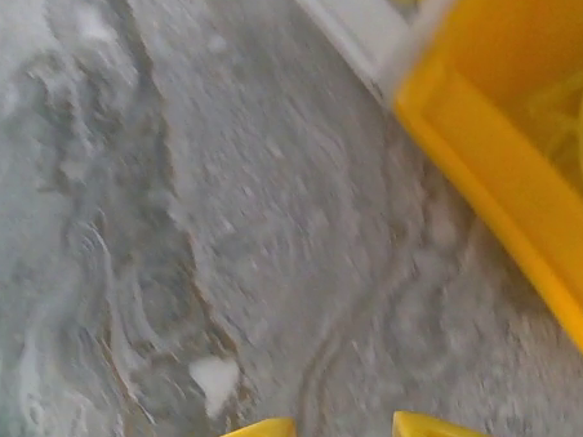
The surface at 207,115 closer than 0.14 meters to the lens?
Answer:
No
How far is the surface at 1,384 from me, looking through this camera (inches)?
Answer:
The surface at 1,384 sits about 8.2 inches away.
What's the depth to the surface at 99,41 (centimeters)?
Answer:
Close to 30.1 centimeters.
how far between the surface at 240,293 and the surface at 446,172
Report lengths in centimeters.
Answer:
~9.3 centimeters
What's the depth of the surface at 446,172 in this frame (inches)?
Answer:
The surface at 446,172 sits about 7.1 inches away.
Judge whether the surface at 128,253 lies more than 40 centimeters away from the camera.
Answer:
No
